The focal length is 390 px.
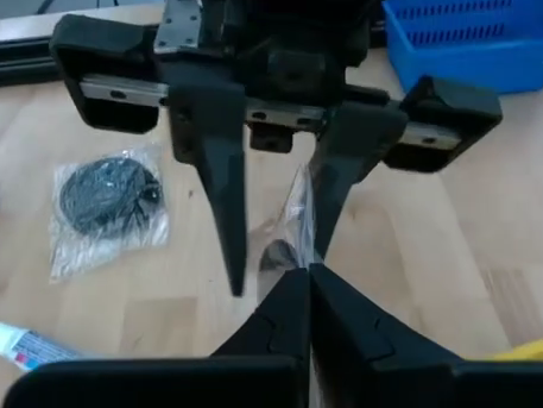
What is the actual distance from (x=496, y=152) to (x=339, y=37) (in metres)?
0.224

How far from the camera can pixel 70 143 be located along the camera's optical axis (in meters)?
0.370

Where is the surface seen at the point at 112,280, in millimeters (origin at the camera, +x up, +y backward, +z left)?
(-54, -271, 113)

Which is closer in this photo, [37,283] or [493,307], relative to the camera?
[493,307]

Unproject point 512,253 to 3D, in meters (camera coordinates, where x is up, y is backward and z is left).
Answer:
(-0.034, -0.257, -0.162)

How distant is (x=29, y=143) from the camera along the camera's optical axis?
0.377 m

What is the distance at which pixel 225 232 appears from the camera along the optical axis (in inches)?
5.54

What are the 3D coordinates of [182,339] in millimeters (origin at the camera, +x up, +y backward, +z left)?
(-85, -240, 56)

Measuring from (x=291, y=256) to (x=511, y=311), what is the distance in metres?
0.177

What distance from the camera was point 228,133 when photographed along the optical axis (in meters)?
0.146

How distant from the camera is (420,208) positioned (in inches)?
11.27

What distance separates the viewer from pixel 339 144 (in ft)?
0.502

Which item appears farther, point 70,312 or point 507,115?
point 507,115

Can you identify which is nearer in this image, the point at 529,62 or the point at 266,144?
the point at 266,144

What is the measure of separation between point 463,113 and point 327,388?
0.128 m

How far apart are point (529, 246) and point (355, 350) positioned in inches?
9.95

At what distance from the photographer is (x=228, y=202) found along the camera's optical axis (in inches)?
5.60

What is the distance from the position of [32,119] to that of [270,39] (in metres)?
0.352

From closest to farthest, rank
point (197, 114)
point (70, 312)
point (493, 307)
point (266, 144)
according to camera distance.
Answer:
1. point (197, 114)
2. point (266, 144)
3. point (493, 307)
4. point (70, 312)

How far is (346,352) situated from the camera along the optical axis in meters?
0.069

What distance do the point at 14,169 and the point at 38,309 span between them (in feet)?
0.525

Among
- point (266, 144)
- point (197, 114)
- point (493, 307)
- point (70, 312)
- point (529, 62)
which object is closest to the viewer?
point (197, 114)

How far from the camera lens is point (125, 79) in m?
0.158
